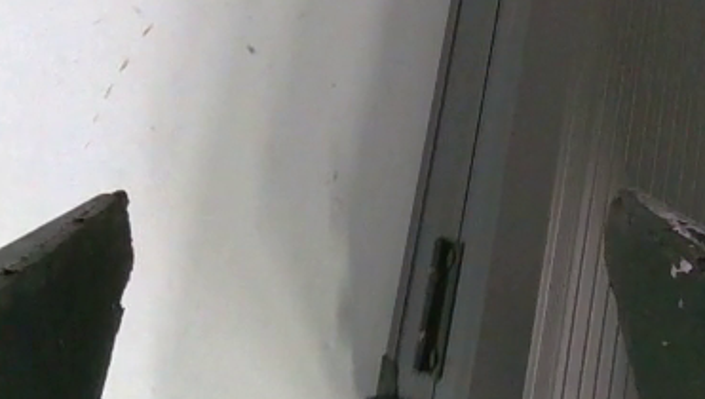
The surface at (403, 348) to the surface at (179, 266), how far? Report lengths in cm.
8.6 centimetres
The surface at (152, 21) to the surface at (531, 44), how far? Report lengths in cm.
14.0 centimetres
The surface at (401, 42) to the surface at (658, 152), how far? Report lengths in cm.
11.9 centimetres
